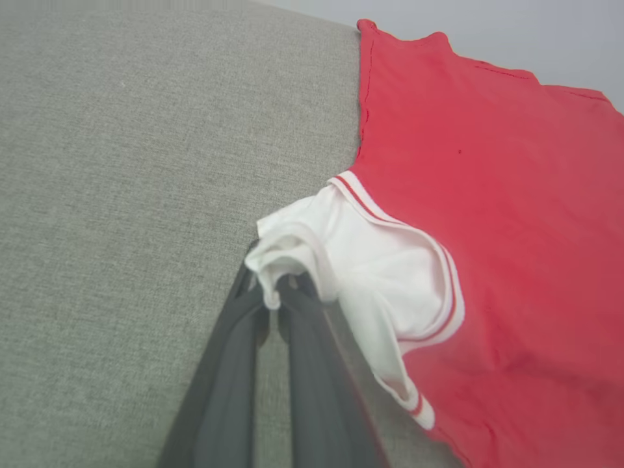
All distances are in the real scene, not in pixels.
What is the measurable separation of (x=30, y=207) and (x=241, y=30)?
254mm

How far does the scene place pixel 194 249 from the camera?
162mm

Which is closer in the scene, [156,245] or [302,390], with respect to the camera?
[302,390]

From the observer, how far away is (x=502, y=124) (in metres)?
0.303

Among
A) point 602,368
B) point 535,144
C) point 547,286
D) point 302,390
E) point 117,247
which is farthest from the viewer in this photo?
point 535,144

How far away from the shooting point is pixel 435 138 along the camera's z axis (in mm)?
263

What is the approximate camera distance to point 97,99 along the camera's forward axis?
0.203m

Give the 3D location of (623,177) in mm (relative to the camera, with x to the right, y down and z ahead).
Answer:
(288, -52, 302)

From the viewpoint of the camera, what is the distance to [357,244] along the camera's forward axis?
17.1 cm

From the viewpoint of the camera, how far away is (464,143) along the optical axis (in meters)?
0.268

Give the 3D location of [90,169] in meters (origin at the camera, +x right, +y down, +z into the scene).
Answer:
(-0.127, -0.037, 0.172)

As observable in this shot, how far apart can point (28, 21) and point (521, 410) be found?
0.455 metres

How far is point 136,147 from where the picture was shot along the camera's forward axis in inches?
7.36

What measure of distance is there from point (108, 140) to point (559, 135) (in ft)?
1.292

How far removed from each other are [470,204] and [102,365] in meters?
0.236

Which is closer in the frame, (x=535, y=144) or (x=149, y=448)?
(x=149, y=448)

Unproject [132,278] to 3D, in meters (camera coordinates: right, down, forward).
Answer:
(-0.086, 0.021, 0.148)

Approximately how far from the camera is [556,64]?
50.0 centimetres

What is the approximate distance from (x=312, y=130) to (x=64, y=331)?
0.191 m

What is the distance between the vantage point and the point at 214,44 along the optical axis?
0.276m

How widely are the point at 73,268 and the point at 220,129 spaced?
12.3cm

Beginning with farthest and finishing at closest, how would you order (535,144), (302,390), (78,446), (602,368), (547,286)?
(535,144), (547,286), (602,368), (78,446), (302,390)

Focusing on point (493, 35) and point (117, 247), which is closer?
point (117, 247)
